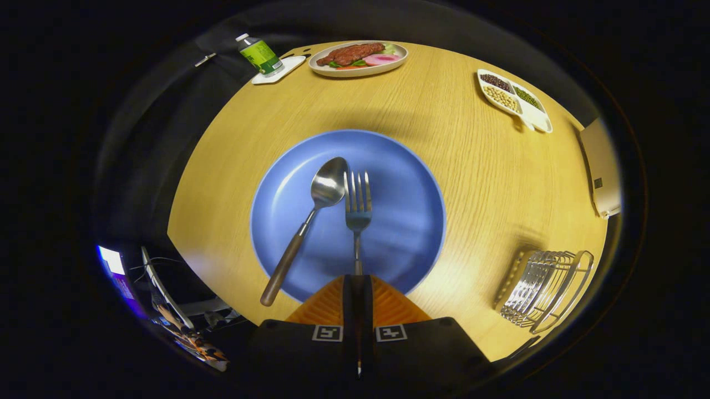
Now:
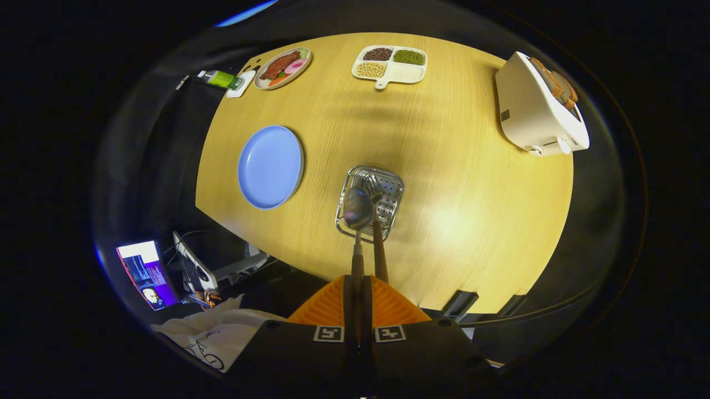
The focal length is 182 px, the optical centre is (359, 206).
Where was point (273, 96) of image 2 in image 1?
[342, 88]
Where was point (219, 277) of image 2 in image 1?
[192, 313]
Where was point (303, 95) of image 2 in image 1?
[408, 98]
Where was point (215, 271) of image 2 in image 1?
[190, 305]
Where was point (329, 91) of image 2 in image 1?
[454, 106]
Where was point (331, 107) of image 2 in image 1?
[468, 132]
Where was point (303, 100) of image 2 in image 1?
[409, 104]
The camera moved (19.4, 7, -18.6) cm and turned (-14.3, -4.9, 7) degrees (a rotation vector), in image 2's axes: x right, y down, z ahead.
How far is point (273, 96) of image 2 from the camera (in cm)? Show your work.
Same point in image 1: (342, 88)
Lens distortion: too large to triangulate
Depth ~ 36.5 cm
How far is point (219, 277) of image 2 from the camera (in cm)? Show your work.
Same point in image 1: (192, 313)
Lens distortion: too large to triangulate
Depth ~ 88.8 cm
